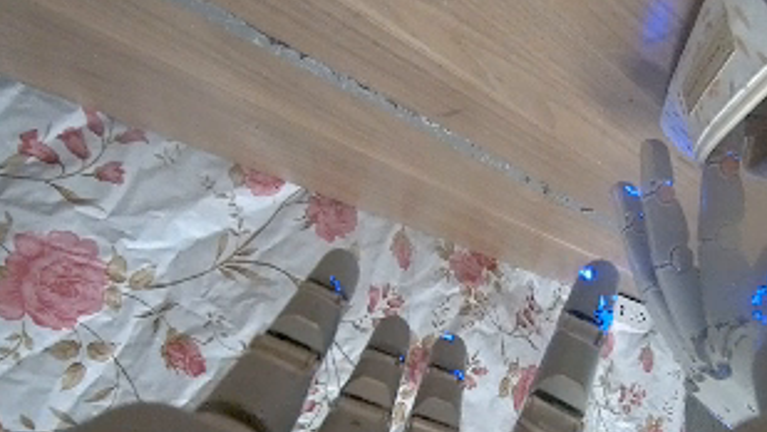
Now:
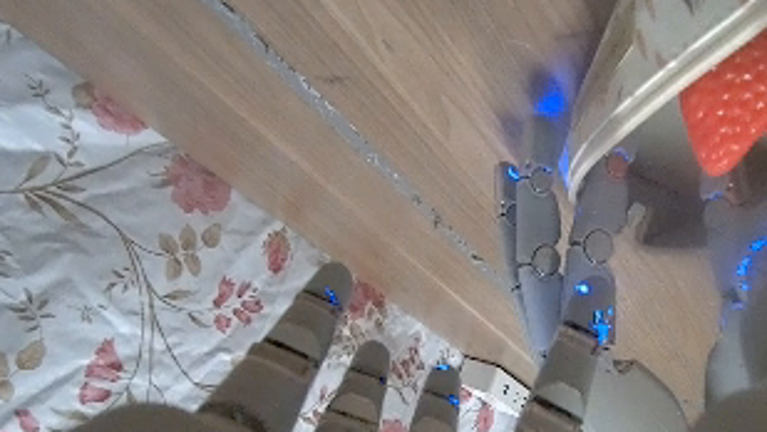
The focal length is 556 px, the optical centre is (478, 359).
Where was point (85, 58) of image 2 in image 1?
[237, 147]
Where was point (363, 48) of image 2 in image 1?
[478, 85]
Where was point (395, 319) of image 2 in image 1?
[509, 275]
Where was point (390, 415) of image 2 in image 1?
[526, 361]
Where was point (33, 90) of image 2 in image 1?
[204, 185]
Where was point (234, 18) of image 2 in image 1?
[368, 93]
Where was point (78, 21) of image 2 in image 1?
[235, 125]
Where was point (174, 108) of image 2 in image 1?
[310, 163]
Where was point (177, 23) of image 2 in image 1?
[319, 107]
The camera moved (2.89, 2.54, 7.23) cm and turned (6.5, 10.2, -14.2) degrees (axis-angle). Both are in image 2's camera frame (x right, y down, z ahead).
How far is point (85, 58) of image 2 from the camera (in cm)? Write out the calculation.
Same point in image 1: (237, 147)
Lens distortion: small, but non-square pixels can throw off triangulation
Estimated depth: about 42.1 cm
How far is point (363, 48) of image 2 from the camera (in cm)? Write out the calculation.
Same point in image 1: (478, 85)
Lens distortion: small, but non-square pixels can throw off triangulation
Estimated depth: about 27.3 cm
